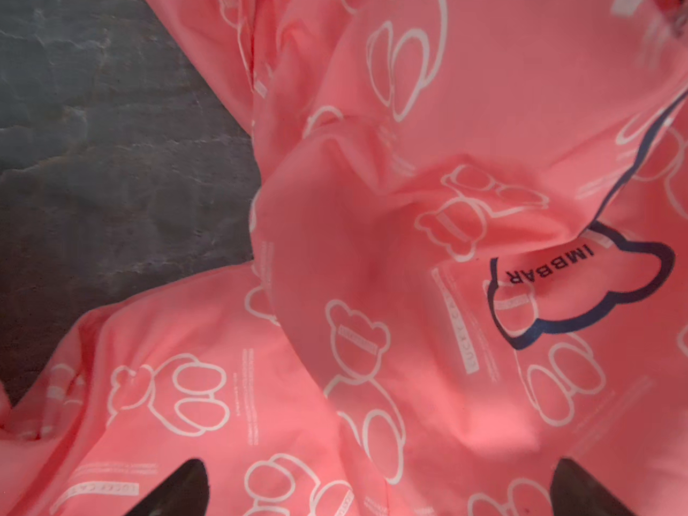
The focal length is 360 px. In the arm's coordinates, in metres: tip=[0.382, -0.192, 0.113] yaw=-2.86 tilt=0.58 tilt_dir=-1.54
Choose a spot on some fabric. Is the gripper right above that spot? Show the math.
Fabric: at (571, 163)
Going straight down, the gripper lands at: (355, 428)
Gap right in the image ≈ 0.058 m
Gap up in the image ≈ 0.081 m
Image right, in the arm's axes = (cos(yaw), sin(yaw)) = (cos(-2.86), sin(-2.86)) = (-0.961, -0.278)
Image up, in the arm's axes = (-sin(yaw), cos(yaw)) = (0.278, -0.961)
Move = gap right × image right + gap up × image up = 0.058 × (-0.961, -0.278) + 0.081 × (0.278, -0.961) = (-0.033, -0.094) m
New position = tip + move = (0.382, -0.192) + (-0.033, -0.094) = (0.349, -0.286) m
Length of the move = √((-0.033)² + (-0.094)²) = 0.100 m
Lined up (within 0.02 m)? 0.100 ≥ 0.02, so no
